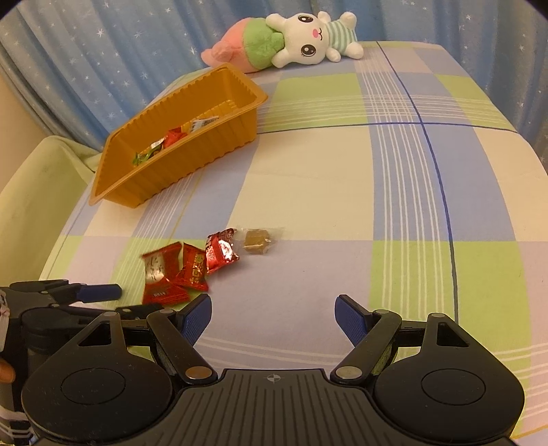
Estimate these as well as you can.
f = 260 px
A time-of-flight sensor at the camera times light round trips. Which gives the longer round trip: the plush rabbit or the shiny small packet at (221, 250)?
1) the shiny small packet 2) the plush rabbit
2
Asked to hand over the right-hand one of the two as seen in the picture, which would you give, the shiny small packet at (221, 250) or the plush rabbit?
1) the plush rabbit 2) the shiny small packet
1
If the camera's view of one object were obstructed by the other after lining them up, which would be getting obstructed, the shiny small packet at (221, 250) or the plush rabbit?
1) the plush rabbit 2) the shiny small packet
1
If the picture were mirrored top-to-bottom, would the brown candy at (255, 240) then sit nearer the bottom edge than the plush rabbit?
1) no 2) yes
1
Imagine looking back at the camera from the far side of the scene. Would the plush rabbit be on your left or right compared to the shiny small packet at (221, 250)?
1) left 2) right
1
